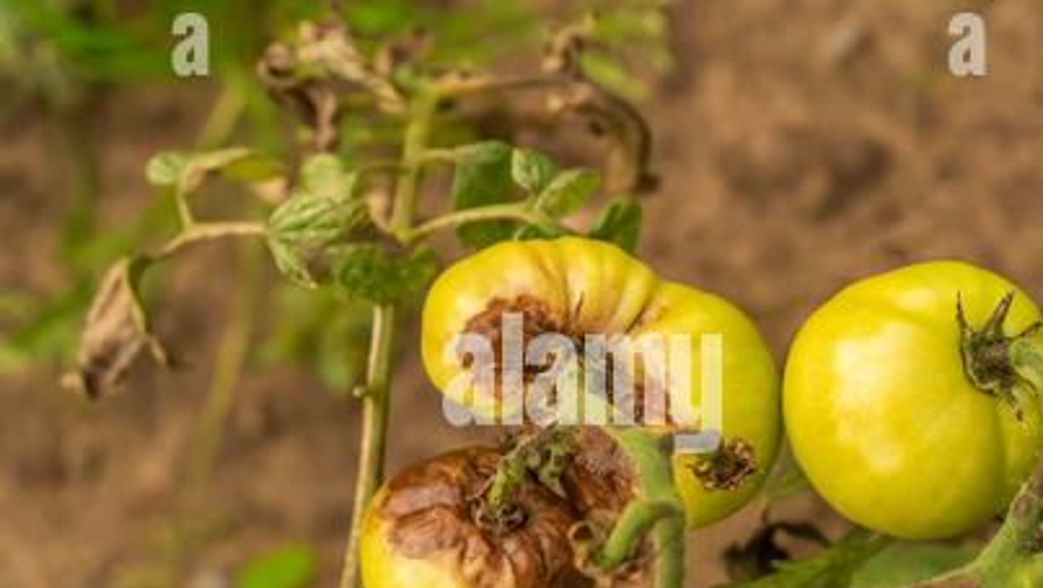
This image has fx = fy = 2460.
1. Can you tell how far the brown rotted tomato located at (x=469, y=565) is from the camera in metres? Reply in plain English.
The brown rotted tomato located at (x=469, y=565) is at a depth of 0.538 metres.
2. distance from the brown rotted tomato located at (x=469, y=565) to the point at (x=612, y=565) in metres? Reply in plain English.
The brown rotted tomato located at (x=469, y=565) and the point at (x=612, y=565) are 0.061 metres apart.
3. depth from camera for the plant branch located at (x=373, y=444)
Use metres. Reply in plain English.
From the viewpoint of this photo, the plant branch located at (x=373, y=444) is 0.600 metres away.
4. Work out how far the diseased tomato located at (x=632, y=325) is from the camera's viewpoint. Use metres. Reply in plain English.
In camera coordinates, the diseased tomato located at (x=632, y=325) has a depth of 0.546 metres.
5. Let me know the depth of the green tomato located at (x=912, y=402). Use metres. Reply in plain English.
The depth at the green tomato located at (x=912, y=402) is 0.526 metres.
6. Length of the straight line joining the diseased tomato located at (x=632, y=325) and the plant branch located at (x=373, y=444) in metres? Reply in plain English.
The diseased tomato located at (x=632, y=325) and the plant branch located at (x=373, y=444) are 0.086 metres apart.
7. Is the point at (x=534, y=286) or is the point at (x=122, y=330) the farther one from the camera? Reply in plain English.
When the point at (x=534, y=286) and the point at (x=122, y=330) are compared by camera distance, the farther is the point at (x=122, y=330).
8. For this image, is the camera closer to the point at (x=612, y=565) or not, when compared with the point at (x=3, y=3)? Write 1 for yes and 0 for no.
1
